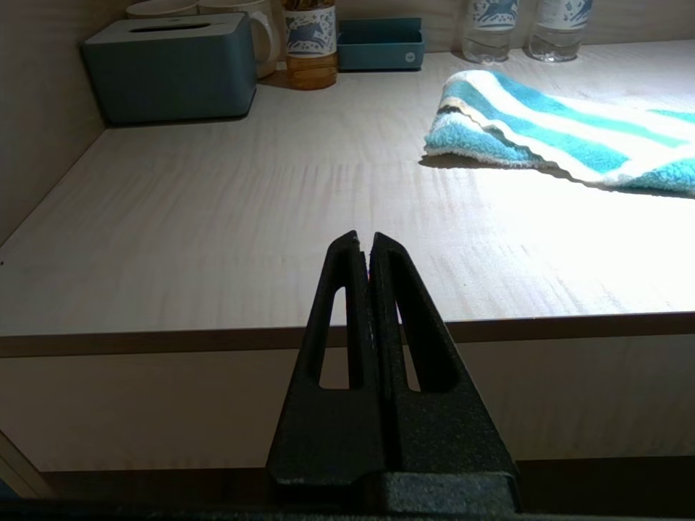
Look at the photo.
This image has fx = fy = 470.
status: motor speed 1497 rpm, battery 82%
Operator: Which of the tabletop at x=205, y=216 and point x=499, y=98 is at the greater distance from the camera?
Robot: Point x=499, y=98
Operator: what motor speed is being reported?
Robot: the motor speed is reported as 1497 rpm.
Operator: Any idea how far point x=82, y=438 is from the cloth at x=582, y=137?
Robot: ~480 mm
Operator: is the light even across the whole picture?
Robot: no, the right side is very bright and washed out while the left side and bottom are much dimmer.
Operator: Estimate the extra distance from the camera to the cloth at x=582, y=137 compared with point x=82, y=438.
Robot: ~74 mm
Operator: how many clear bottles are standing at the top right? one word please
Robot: two
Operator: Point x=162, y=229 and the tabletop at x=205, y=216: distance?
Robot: ~35 mm
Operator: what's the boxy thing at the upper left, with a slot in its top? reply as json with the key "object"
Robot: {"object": "tissue box"}
